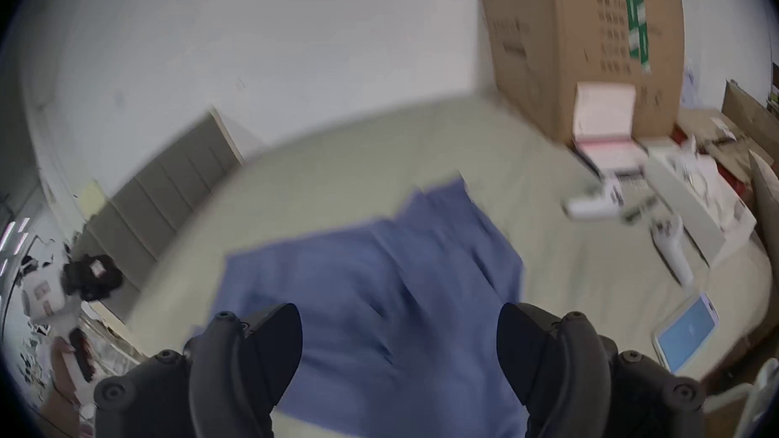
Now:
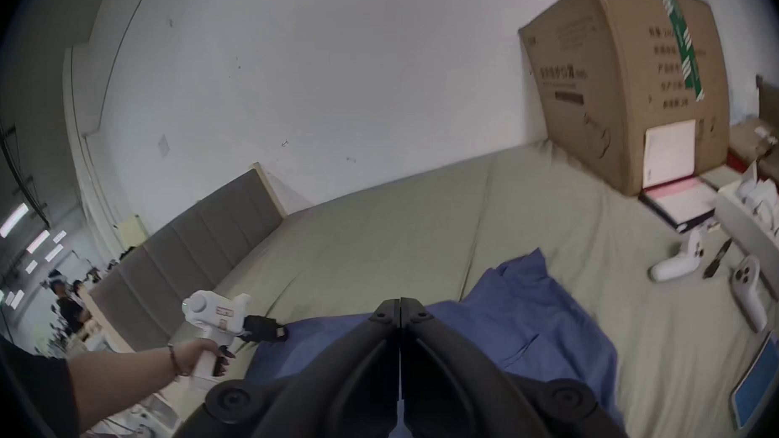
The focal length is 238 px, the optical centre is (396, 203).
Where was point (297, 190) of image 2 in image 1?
[250, 129]
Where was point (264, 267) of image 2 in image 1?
[222, 206]
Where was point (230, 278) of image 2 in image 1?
[190, 222]
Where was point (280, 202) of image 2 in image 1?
[234, 143]
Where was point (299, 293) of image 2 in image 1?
[255, 223]
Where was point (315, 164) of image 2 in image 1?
[269, 105]
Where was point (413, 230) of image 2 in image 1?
[357, 162]
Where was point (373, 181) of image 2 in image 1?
[325, 120]
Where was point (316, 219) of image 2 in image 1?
[270, 157]
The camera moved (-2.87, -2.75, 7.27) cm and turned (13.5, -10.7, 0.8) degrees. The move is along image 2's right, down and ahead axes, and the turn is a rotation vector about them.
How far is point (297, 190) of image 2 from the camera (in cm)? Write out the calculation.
In image 1: (250, 129)
Lens distortion: too large to triangulate
Depth ≈ 131.6 cm
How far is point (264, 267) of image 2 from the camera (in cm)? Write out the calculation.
In image 1: (222, 206)
Lens distortion: too large to triangulate
Depth ≈ 80.7 cm
